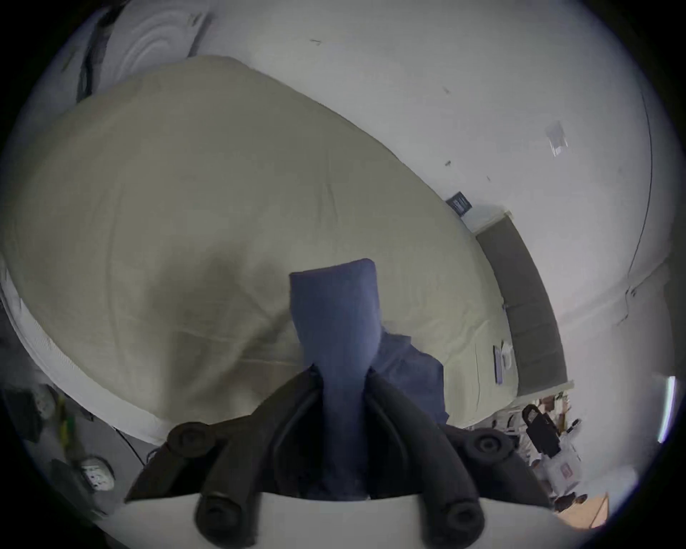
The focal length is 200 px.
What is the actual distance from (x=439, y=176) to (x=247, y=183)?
115.9cm

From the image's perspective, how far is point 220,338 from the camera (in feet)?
0.621

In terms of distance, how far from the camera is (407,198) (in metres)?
0.703

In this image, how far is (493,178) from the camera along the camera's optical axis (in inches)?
38.40

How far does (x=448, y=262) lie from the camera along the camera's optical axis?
2.174ft

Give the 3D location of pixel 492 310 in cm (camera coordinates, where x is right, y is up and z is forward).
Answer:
(71.5, -16.9, 79.2)

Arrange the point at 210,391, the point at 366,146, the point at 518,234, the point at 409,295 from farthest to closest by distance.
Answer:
1. the point at 518,234
2. the point at 366,146
3. the point at 409,295
4. the point at 210,391

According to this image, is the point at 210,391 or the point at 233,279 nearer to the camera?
the point at 210,391

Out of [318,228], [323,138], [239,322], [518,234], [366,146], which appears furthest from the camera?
[518,234]

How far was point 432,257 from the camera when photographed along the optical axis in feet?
1.935

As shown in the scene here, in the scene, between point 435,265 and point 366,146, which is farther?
point 366,146

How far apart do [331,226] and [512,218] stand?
1.462 meters

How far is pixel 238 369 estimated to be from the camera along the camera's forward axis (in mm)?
186

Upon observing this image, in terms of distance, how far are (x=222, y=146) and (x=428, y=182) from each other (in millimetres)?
1164

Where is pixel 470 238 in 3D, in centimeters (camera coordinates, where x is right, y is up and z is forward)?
(80.1, 23.0, 110.4)

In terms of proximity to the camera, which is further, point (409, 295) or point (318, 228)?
point (409, 295)

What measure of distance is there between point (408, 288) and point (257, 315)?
1.065 ft

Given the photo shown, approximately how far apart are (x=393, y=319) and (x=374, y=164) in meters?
0.586

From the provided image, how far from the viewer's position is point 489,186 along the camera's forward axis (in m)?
1.026

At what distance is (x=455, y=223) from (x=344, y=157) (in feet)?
2.636

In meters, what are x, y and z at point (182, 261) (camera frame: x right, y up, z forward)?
(-0.193, 0.016, 0.194)

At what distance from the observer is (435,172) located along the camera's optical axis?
104.4 cm

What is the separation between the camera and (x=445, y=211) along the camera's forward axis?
3.240ft
